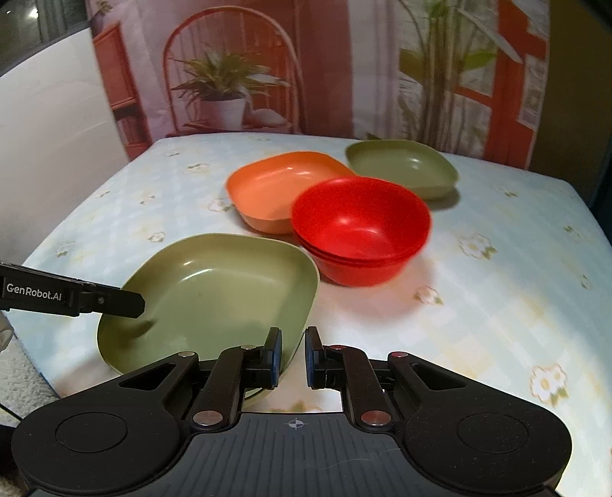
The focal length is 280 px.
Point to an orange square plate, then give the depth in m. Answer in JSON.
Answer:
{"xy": [268, 187], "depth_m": 0.377}

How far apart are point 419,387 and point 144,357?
15.3 centimetres

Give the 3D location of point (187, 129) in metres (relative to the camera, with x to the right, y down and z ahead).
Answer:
(-0.318, -0.414, 0.745)

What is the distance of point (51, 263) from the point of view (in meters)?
0.342

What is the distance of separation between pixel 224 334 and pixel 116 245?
0.282 metres

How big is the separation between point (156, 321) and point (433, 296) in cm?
22.4

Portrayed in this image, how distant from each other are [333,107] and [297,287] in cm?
53.2

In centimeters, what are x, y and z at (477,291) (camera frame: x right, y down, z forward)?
(17.3, 2.3, 22.9)

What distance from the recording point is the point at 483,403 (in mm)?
54

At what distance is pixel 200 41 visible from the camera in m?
0.517

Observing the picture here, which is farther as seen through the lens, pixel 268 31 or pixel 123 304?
pixel 268 31

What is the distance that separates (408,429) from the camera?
0.167 feet

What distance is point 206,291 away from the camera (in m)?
0.186

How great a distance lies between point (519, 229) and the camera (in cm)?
28.0

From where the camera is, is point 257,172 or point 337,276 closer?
point 337,276

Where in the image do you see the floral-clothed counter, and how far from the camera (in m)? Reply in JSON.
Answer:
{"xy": [497, 306], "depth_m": 0.212}

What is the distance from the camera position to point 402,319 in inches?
8.76

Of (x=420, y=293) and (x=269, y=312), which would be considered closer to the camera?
(x=269, y=312)

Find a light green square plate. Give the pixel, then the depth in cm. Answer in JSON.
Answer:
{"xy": [214, 294], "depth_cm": 18.4}

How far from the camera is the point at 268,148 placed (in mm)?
494
